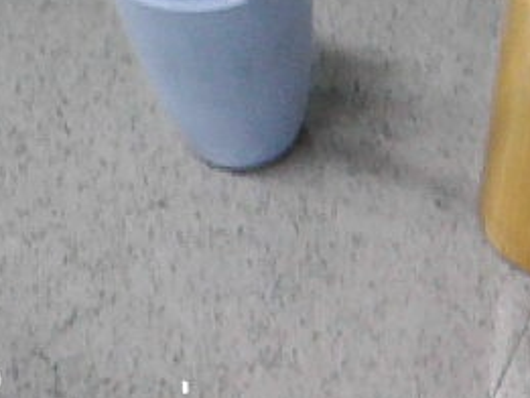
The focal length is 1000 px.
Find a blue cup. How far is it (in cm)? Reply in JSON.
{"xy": [224, 57], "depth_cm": 36.5}
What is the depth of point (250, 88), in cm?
38.5
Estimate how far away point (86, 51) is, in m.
0.48
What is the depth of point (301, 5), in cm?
37.1
